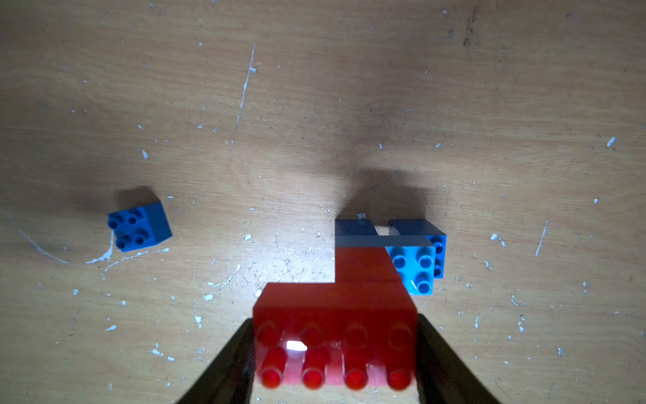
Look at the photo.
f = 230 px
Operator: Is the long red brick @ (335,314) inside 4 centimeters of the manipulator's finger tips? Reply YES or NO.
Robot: YES
